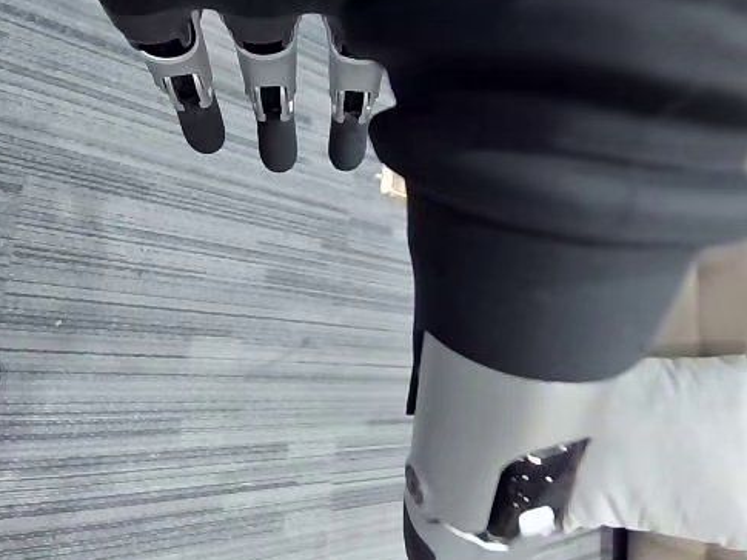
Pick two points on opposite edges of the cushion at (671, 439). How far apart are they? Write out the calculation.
True size ~ 37.6 cm
Edge pixels: (666, 359), (677, 535)
Apparent size = sqrt((677 - 666)**2 + (535 - 359)**2) = 176 px
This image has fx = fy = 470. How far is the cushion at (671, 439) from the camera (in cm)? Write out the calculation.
Depth = focal length * true size / apparent size = 470 * 37.6 / 176 = 100.4 cm
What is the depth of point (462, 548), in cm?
8.5
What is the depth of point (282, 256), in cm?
70.8
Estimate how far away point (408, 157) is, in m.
0.071
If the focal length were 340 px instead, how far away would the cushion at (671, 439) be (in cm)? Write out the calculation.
Depth = focal length * true size / apparent size = 340 * 37.6 / 176 = 72.6 cm
